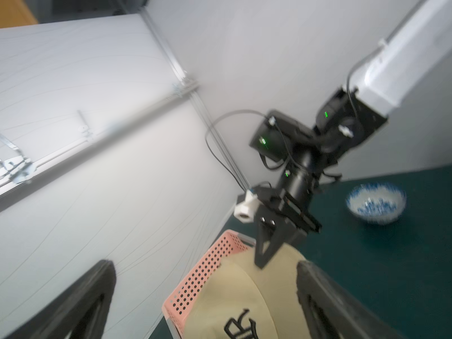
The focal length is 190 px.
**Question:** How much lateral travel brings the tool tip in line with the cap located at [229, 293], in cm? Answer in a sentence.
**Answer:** Centering the tool tip on the cap located at [229, 293] calls for a sideways translation of 3.5 centimeters to the right.

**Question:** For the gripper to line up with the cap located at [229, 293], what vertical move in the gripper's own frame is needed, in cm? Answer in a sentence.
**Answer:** To line the gripper up with the cap located at [229, 293] in its own frame, it must move 17.8 centimeters down.

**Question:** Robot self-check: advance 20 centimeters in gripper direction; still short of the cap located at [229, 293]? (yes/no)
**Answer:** no

